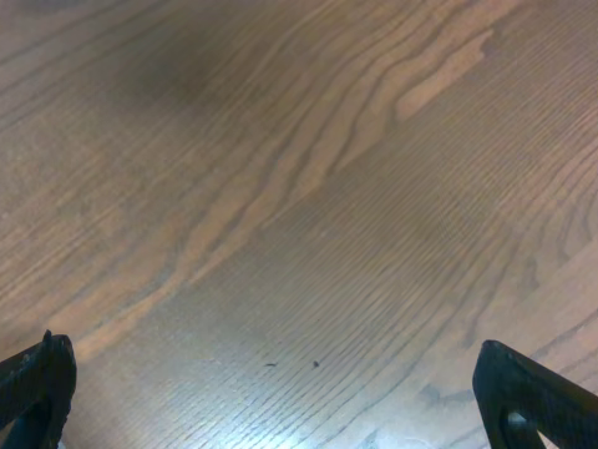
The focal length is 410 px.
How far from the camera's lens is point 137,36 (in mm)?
330

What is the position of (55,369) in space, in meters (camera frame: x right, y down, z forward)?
(-0.053, 0.032, 0.085)

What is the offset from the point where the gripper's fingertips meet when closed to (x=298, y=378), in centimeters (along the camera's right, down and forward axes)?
(0.5, 8.7, 22.4)

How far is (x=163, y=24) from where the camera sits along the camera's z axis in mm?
334

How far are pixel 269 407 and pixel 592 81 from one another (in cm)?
39.5

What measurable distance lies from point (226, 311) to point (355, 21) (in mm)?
269

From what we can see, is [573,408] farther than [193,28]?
No

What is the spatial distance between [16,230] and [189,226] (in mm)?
137

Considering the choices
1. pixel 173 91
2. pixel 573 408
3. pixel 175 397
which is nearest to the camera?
pixel 573 408

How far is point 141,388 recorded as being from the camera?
1.001ft

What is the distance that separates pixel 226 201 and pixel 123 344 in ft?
0.452

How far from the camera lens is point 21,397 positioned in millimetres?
73

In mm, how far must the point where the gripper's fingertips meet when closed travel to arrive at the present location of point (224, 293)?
231

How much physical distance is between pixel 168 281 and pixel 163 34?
0.207 meters

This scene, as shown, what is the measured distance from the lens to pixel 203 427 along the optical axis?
0.308 m

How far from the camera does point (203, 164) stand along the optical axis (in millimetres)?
326

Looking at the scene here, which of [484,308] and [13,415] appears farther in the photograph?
[484,308]

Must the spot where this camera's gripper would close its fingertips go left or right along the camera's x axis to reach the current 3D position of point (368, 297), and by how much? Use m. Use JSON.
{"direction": "right", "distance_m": 0.061}

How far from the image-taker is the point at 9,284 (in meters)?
0.300

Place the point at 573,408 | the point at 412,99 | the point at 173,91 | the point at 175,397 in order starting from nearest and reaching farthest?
the point at 573,408 < the point at 175,397 < the point at 173,91 < the point at 412,99

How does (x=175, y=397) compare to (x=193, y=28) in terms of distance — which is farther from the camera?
(x=193, y=28)

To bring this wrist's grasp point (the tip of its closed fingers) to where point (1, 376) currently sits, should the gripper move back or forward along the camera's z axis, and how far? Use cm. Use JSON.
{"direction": "back", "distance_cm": 2.6}

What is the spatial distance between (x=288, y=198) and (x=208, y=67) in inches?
5.09

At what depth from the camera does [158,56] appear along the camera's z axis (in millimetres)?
331

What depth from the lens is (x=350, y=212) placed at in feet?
1.103

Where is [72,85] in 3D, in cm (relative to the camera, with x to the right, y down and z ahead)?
(-18.7, -11.5, 32.0)

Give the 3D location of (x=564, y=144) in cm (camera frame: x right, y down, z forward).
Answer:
(23.1, -7.0, 36.3)
